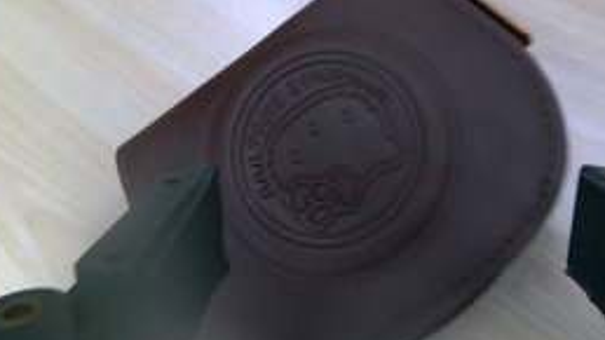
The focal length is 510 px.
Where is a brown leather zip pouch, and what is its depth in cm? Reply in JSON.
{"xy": [374, 127], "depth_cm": 12.3}
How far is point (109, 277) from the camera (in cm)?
6.4
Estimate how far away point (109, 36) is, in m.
0.180
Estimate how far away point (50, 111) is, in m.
0.181
